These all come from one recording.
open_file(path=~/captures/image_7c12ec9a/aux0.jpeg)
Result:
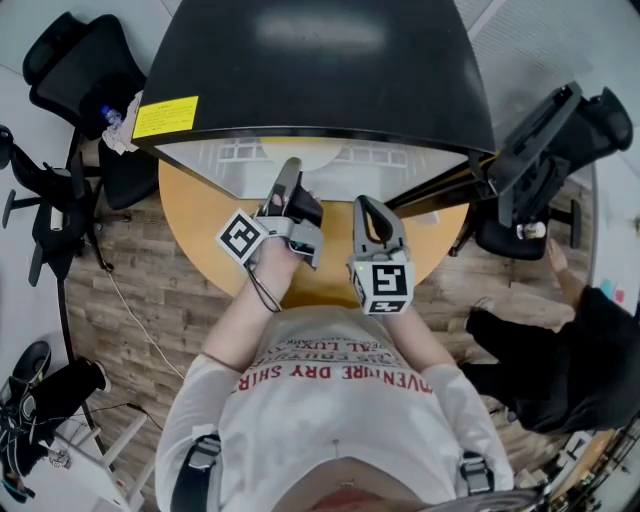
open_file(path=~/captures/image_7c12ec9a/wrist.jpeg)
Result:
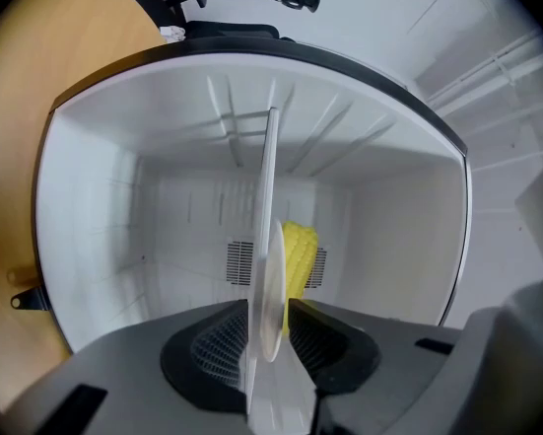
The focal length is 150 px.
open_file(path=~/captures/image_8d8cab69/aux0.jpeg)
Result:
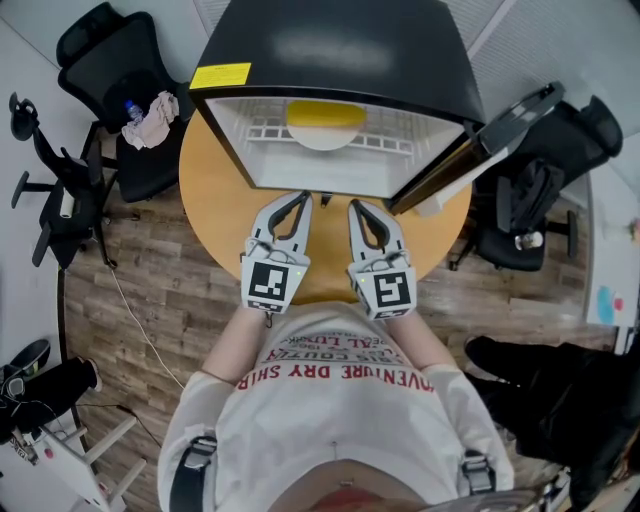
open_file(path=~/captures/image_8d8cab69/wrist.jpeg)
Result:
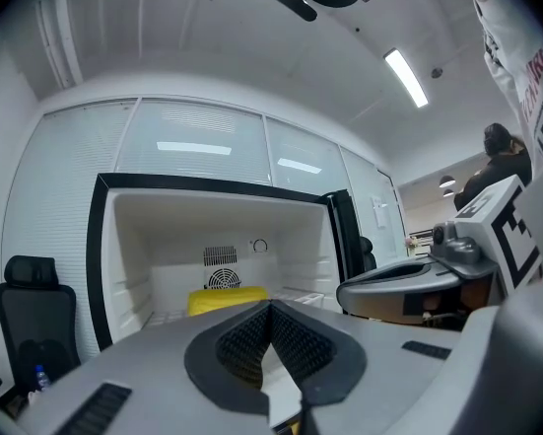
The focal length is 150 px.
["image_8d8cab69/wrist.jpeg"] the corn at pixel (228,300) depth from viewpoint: 21cm.
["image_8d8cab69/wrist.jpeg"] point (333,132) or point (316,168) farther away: Point (333,132).
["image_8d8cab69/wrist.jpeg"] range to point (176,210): 19cm.
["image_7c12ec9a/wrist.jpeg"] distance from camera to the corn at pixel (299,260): 12cm.
